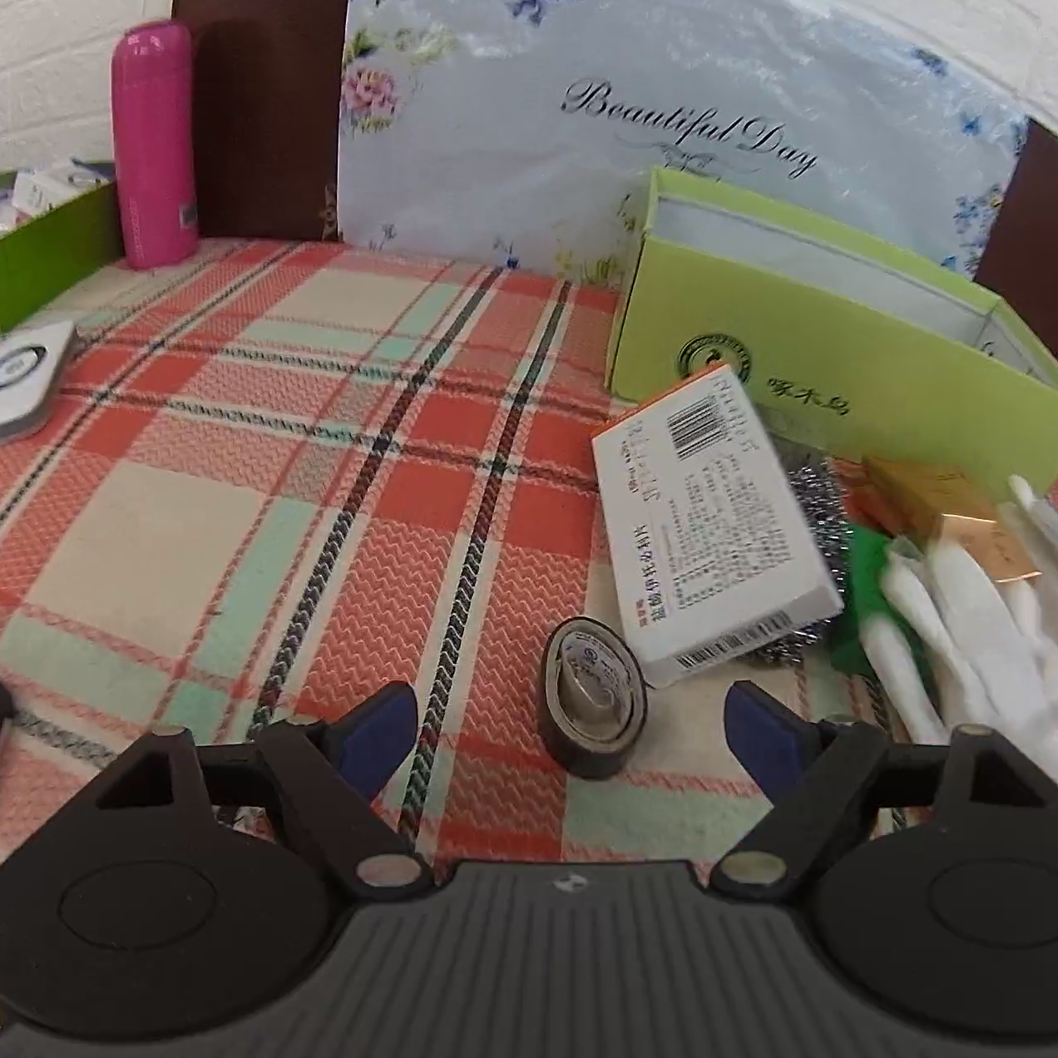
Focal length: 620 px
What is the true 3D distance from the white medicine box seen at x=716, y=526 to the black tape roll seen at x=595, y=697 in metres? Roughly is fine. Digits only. 0.07
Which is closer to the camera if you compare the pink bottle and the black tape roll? black tape roll
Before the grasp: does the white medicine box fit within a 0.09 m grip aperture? Yes.
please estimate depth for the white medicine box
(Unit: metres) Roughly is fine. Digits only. 0.19
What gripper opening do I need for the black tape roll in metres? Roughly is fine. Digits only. 0.03
